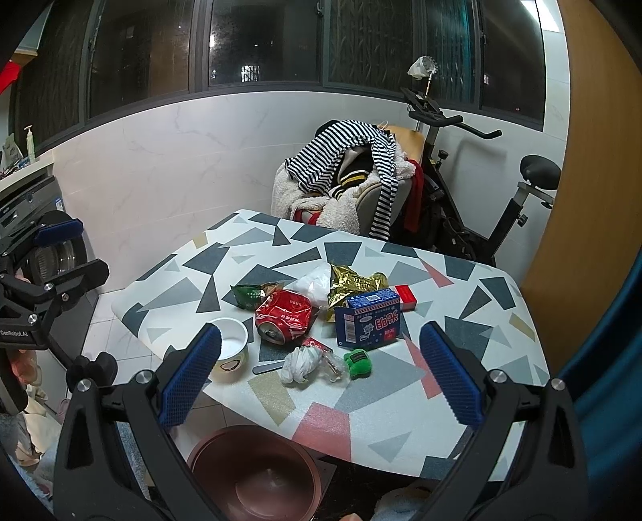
Prompt: Assess if point x=311, y=343 is at a larger distance from the camera than point x=291, y=399. True or false?
Response: True

Prompt: Estimate how far from the lens point x=358, y=192 is. Answer in inches.
Response: 33.5

Prompt: Distance of point x=311, y=343 relative to point x=405, y=170 (inches)?
Response: 31.3

Prompt: How far from point x=358, y=192 is point x=400, y=424 (inches)?
Response: 29.1

